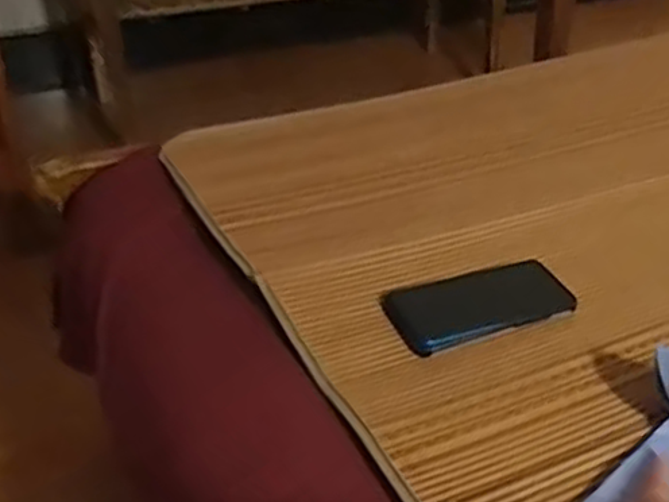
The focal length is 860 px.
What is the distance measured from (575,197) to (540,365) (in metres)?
0.282

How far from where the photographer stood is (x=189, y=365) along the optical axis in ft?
2.799

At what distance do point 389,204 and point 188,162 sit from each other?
0.742ft

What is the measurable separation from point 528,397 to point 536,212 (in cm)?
27.2

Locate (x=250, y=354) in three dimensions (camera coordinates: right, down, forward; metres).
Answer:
(-0.076, 0.097, 0.818)

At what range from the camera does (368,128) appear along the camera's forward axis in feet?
3.364

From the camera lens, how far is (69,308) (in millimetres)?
941

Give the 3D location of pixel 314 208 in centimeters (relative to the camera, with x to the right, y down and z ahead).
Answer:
(-1.7, -4.2, 88.5)

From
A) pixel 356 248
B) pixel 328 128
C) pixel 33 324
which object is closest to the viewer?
pixel 356 248

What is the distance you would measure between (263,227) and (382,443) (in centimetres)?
30.8

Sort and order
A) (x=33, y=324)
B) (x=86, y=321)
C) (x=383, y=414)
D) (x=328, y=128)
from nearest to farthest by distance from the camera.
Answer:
1. (x=383, y=414)
2. (x=86, y=321)
3. (x=328, y=128)
4. (x=33, y=324)

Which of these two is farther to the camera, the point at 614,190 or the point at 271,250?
the point at 614,190

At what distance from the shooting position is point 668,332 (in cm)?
72.5

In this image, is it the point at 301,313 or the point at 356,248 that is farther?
the point at 356,248

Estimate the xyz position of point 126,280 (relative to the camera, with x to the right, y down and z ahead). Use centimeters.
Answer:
(-18.9, 2.9, 84.1)

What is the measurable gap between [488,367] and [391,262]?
0.521ft

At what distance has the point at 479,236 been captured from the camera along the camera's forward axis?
2.735ft

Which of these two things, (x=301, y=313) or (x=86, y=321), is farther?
(x=86, y=321)

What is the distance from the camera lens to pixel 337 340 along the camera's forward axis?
717 millimetres

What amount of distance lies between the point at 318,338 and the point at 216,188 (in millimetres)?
278

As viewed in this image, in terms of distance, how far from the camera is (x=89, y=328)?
908mm

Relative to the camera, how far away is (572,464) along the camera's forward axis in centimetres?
60.5

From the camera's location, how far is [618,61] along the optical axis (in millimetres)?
1179
